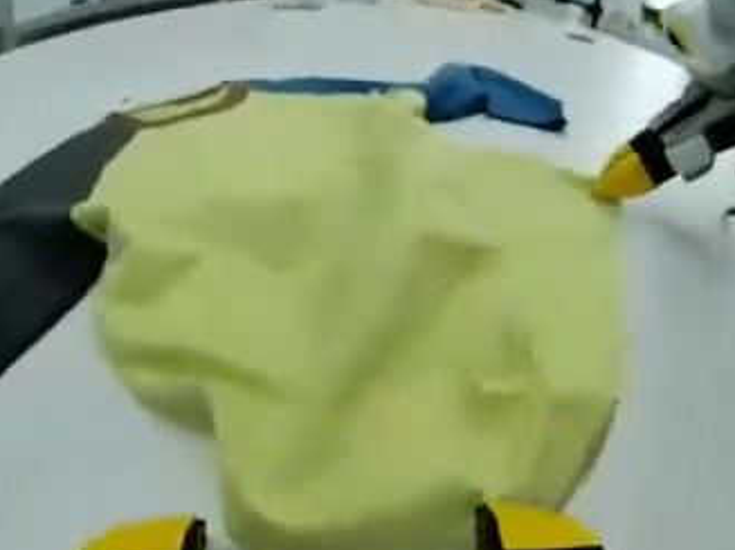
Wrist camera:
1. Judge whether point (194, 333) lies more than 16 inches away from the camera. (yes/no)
No.
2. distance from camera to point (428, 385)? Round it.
6 inches.
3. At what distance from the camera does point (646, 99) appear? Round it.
27 inches.
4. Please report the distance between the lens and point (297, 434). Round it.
5 inches.
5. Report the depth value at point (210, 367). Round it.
6 inches.
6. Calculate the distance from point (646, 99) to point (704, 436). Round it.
28 inches.
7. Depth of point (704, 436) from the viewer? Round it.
7 inches.
